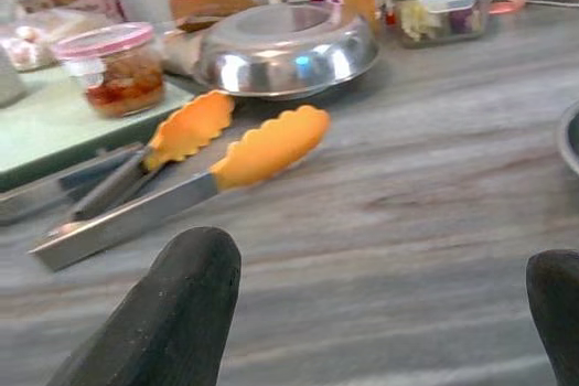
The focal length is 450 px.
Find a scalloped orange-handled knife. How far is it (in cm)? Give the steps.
Location: (268, 149)
Endpoints: (44, 263), (329, 118)
Size in pixels = √((329 - 44)² + (263 - 118)²) = 320 px
Actual size ≈ 19.1 cm
Depth = focal length × actual size / size in pixels = 450 × 19.1 / 320 = 26.9 cm
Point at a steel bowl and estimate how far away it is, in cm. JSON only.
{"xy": [272, 51], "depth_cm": 35.9}
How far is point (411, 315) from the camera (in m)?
0.187
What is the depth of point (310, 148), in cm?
30.2
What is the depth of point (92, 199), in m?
0.269
